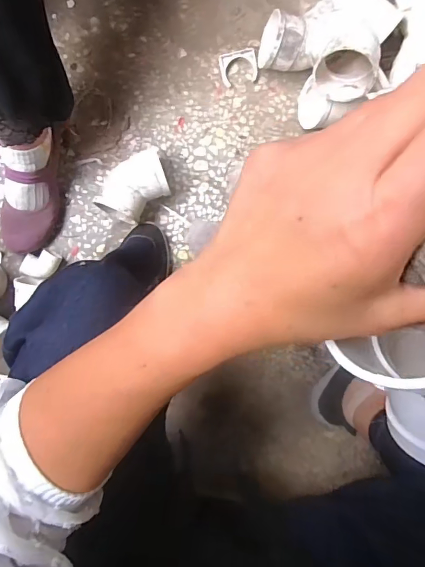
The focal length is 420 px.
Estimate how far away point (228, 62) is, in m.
0.693
